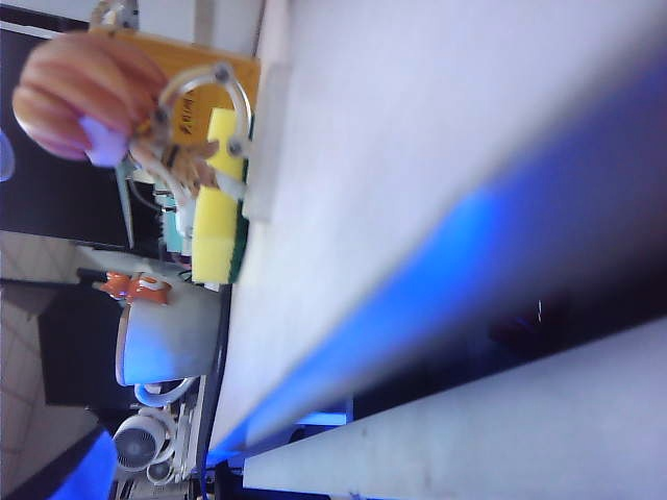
Q: During a right-to-left gripper sweep in the camera's view, is the doll figurine at (84,101) reached after or before the gripper's present spot?
A) before
B) after
A: B)
Q: When painting this scene from back to front, would the doll figurine at (84,101) be painted before the sponge at (221,226)?
A) yes
B) no
A: B)
Q: In a re-render with exponential distance fog, which would show stronger contrast, the doll figurine at (84,101) or the sponge at (221,226)?
A) the doll figurine
B) the sponge
A: A)
Q: Swinging the camera to the right, is the doll figurine at (84,101) lost from view earlier or later than the middle of the current shot?
A) later
B) earlier
A: B)
